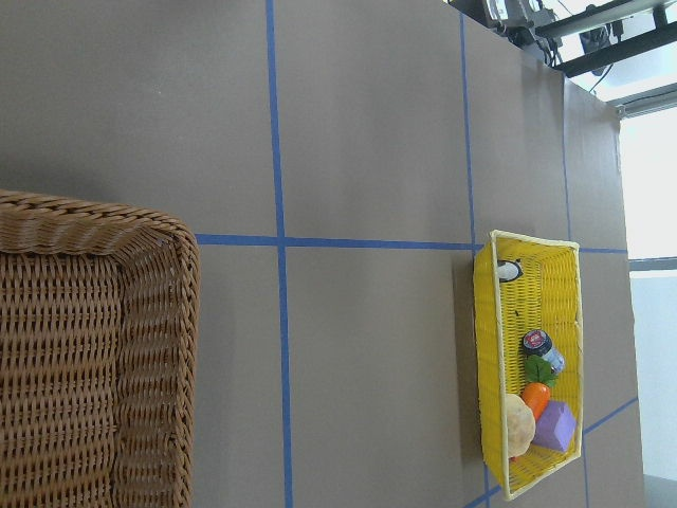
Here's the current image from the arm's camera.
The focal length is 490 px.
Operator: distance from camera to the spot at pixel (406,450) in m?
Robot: around 0.657 meters
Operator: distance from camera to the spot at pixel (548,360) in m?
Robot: around 0.850 meters
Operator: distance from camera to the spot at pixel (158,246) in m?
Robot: around 0.388 meters
